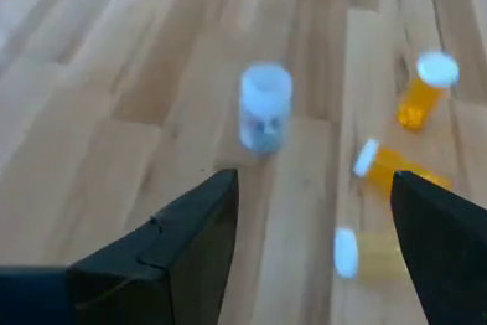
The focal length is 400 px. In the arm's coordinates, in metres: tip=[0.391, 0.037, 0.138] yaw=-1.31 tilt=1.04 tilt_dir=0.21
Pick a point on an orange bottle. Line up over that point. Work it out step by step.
Orange bottle: at (378, 161)
Where the gripper would land: (283, 323)
Offset right in the picture ~ 0.061 m
Offset up in the picture ~ 0.094 m
Picture right, in the arm's axes = (cos(yaw), sin(yaw)) = (cos(-1.31), sin(-1.31)) = (0.258, -0.966)
Picture up, in the arm's axes = (-sin(yaw), cos(yaw)) = (0.966, 0.258)
Move = offset right * picture right + offset up * picture up = 0.061 * (0.258, -0.966) + 0.094 * (0.966, 0.258) = (0.107, -0.035) m
Target = tip + move = (0.391, 0.037) + (0.107, -0.035) = (0.498, 0.002) m
Distance to move = sqrt(0.107**2 + (-0.035)**2) = 0.113 m
Lined up to begin with (within 0.02 m)? 0.113 >= 0.02, so no
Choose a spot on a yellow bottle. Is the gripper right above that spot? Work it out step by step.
Yellow bottle: at (436, 65)
Where the gripper would land: (283, 323)
Offset right in the picture ~ 0.098 m
Offset up in the picture ~ 0.147 m
Picture right, in the arm's axes = (cos(yaw), sin(yaw)) = (cos(-1.31), sin(-1.31)) = (0.258, -0.966)
Picture up, in the arm's axes = (-sin(yaw), cos(yaw)) = (0.966, 0.258)
Move = offset right * picture right + offset up * picture up = 0.098 * (0.258, -0.966) + 0.147 * (0.966, 0.258) = (0.167, -0.057) m
Target = tip + move = (0.391, 0.037) + (0.167, -0.057) = (0.558, -0.020) m
Distance to move = sqrt(0.167**2 + (-0.057)**2) = 0.176 m
Lined up (within 0.02 m)? 0.176 >= 0.02, so no
